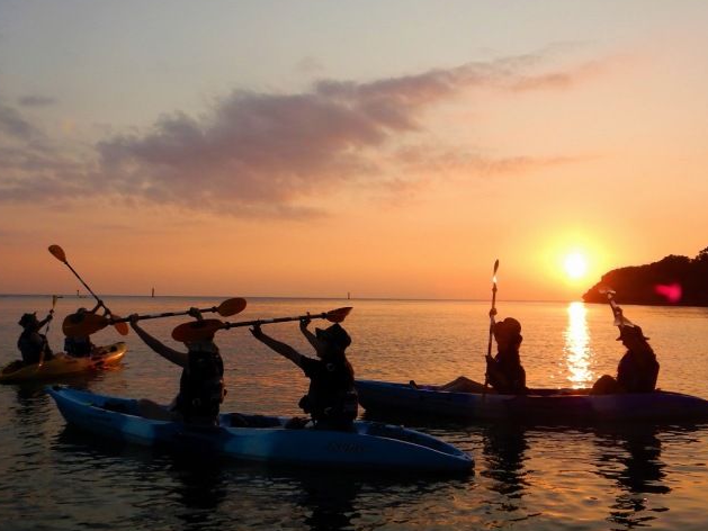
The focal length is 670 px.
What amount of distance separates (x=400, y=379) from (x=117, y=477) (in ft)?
58.3

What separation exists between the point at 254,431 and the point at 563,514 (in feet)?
18.3

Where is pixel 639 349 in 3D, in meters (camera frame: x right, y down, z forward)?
(7.34, 2.16, 17.03)

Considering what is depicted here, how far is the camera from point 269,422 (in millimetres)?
13672

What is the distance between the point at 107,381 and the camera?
25.5m

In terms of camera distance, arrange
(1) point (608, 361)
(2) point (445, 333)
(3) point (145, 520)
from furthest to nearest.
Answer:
(2) point (445, 333)
(1) point (608, 361)
(3) point (145, 520)

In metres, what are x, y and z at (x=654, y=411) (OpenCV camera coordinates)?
(7.82, 3.80, 17.22)

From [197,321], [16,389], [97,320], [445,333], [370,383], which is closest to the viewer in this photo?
[197,321]

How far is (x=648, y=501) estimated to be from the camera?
34.3ft

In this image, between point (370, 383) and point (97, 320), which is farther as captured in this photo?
point (370, 383)

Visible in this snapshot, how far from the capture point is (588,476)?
470 inches

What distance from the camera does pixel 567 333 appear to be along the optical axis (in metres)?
73.4

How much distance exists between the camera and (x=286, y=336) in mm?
58994

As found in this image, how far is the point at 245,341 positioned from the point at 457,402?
34.3 metres

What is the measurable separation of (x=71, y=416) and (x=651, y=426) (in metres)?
14.2

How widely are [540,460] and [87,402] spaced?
1041cm

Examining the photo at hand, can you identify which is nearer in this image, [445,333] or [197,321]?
[197,321]

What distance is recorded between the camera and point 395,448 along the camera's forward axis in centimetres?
1172

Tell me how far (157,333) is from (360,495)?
2218 inches

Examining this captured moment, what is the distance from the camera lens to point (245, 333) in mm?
60991

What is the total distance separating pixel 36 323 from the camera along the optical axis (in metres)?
23.5

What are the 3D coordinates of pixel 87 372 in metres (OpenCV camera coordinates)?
(-10.42, 4.22, 26.23)

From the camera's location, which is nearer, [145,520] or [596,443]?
[145,520]
